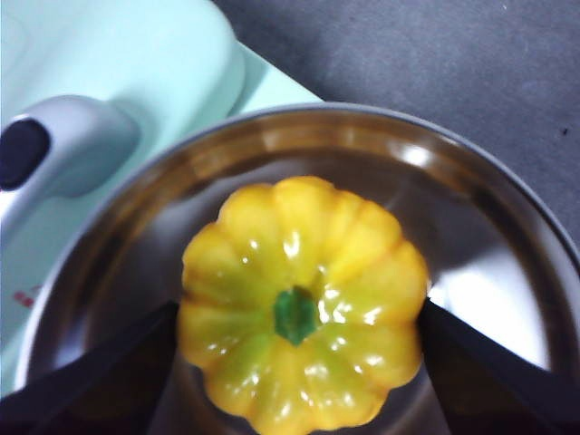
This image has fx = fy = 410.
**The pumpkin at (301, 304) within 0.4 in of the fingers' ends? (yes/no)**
no

